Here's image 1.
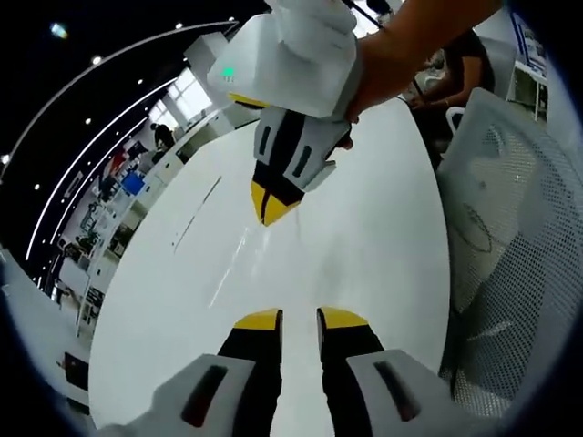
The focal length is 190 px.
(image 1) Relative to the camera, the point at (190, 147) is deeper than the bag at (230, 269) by 92 inches.
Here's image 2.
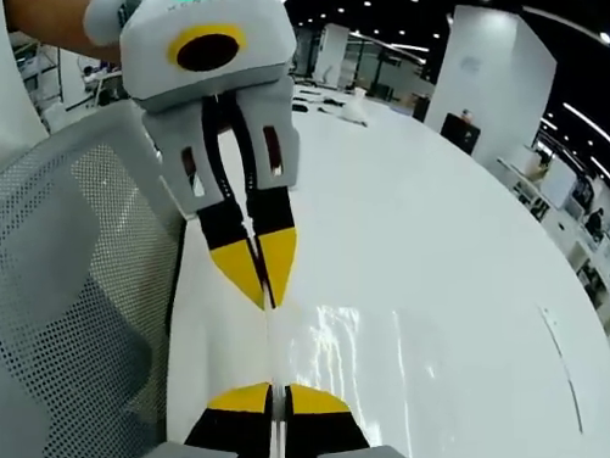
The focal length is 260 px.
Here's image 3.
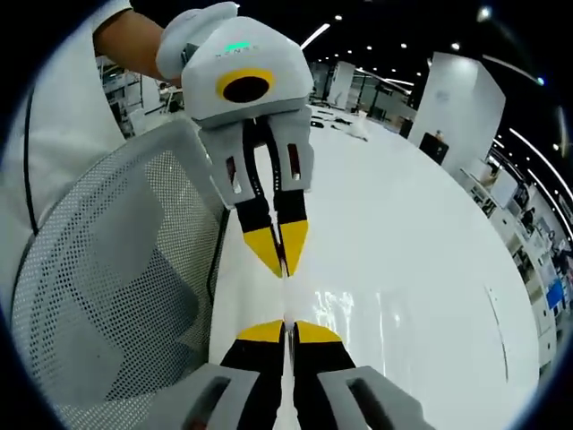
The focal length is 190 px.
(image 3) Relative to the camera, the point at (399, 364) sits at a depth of 6 inches.
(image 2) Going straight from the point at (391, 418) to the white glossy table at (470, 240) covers 15 inches.
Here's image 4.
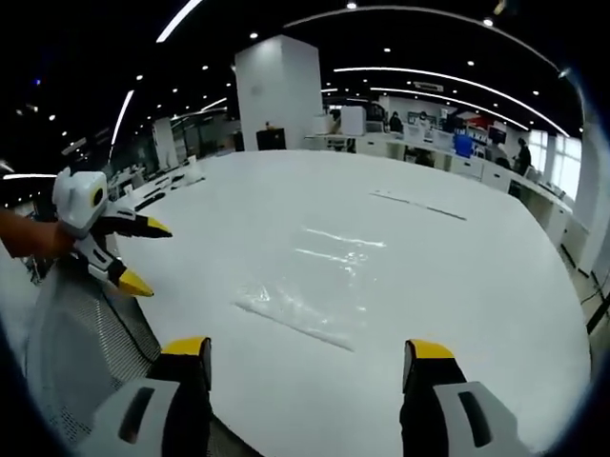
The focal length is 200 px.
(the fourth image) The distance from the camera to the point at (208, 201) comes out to 23 inches.
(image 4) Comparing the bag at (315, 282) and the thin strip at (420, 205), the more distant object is the thin strip.
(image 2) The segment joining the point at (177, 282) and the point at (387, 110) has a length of 61 inches.
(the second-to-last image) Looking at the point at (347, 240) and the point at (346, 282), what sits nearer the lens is the point at (346, 282).
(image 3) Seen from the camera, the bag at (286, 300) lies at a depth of 8 inches.
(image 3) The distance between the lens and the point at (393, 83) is 136 inches.
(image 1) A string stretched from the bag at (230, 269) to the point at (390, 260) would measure 10 inches.
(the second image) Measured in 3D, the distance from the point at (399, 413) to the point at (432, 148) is 39 inches.
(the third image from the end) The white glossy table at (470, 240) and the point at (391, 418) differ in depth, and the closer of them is the point at (391, 418).
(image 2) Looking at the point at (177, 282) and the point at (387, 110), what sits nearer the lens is the point at (177, 282).
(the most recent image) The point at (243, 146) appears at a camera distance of 107 inches.
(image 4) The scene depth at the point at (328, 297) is 10 inches.
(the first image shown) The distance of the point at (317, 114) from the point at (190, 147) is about 130 inches.
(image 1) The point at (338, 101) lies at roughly 4 inches from the camera.
